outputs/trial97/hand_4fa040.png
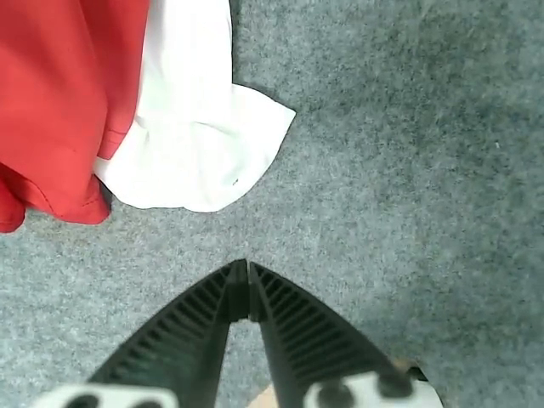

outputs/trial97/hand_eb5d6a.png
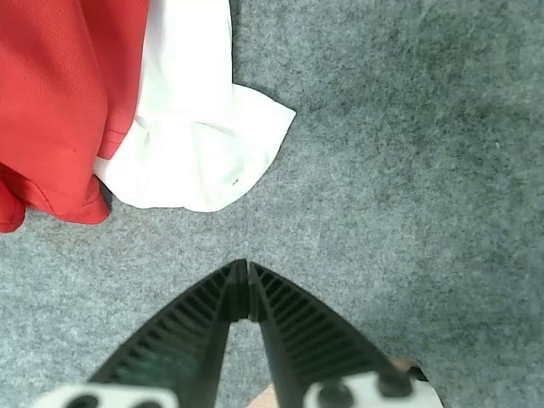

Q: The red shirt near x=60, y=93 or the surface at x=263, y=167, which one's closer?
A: red shirt near x=60, y=93
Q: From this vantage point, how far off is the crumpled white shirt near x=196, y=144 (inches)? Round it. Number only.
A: 8
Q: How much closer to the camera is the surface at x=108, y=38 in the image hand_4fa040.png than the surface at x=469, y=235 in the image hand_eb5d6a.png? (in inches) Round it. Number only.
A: 2
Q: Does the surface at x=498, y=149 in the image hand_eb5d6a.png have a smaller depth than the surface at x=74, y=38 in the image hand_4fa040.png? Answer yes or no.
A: No.
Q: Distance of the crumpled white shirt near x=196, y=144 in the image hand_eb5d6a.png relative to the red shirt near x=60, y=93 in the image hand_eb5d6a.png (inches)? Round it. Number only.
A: 3
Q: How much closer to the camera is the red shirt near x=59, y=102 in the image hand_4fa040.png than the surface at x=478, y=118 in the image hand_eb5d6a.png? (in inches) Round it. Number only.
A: 2
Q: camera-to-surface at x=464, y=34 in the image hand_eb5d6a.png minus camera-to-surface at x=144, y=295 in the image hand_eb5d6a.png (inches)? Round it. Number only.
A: -2
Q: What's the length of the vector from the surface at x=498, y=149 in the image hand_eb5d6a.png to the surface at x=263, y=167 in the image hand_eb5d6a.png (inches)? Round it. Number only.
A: 5
